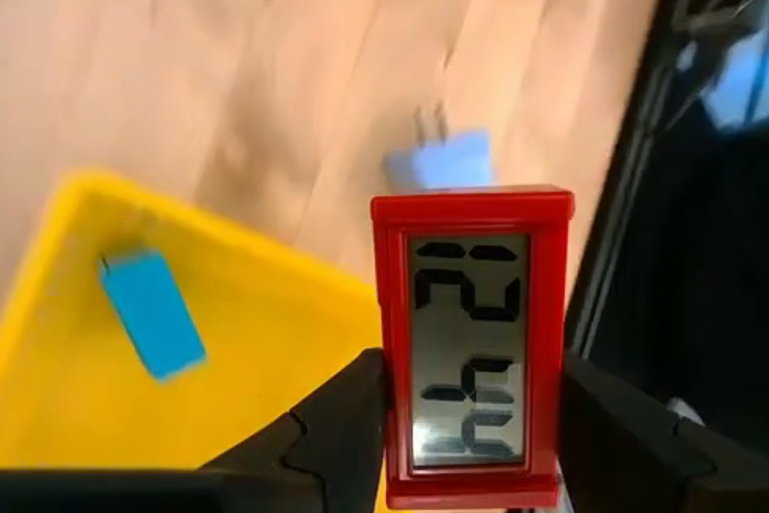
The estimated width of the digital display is 3.2 cm.
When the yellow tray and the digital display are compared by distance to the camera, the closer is the digital display.
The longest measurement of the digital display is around 5.9 cm.
